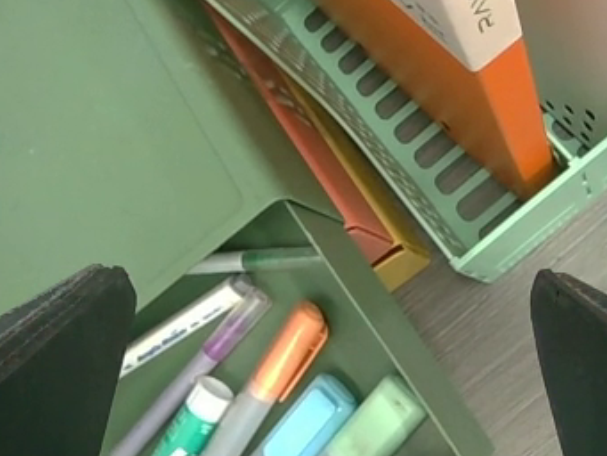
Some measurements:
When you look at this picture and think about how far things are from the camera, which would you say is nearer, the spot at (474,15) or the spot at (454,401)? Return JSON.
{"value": "spot at (474,15)"}
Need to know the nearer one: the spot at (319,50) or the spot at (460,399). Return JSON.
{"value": "spot at (460,399)"}
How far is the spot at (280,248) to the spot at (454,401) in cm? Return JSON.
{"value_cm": 10.9}
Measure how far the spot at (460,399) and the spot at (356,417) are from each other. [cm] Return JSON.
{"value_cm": 4.5}
